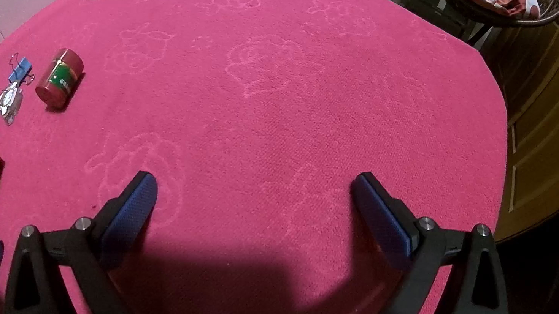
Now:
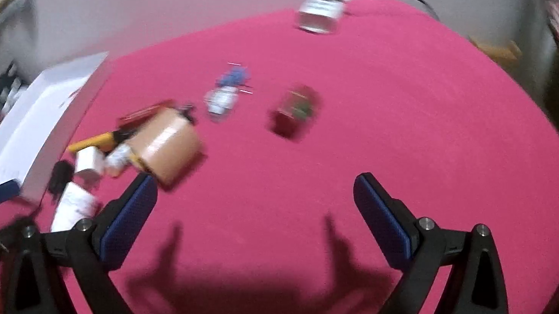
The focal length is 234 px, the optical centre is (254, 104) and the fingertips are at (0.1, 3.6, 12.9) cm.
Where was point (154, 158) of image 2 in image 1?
out of view
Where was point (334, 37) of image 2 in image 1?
out of view
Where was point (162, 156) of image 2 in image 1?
out of view
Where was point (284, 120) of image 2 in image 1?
[44, 93]
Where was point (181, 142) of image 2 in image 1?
out of view
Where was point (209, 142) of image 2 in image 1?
[5, 146]
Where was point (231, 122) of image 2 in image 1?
[19, 118]
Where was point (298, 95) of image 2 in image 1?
[57, 62]
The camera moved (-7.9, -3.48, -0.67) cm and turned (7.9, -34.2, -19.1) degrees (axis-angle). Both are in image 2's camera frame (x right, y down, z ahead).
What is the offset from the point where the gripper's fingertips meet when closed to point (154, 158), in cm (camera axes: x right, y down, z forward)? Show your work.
Same point in image 1: out of view, so can't triangulate
Depth ≈ 15.4 cm
Right of the camera ≈ -7.2 cm
Down from the camera ≈ 3.9 cm
From the fingertips = (right, down, depth) − fingertips = (-7.2, 3.9, 15.4) − (0.1, 3.6, 12.9) = (-7.3, 0.3, 2.5) cm
If I closed now, would that point be between the fingertips? no
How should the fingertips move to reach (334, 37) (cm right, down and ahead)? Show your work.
Same point in image 1: out of view, so can't triangulate
Depth ≈ 31.5 cm
Right of the camera ≈ 11.5 cm
Down from the camera ≈ -9.7 cm
From the fingertips = (right, down, depth) − fingertips = (11.5, -9.7, 31.5) − (0.1, 3.6, 12.9) = (11.4, -13.3, 18.6) cm
If I closed now, would that point be between the fingertips? no
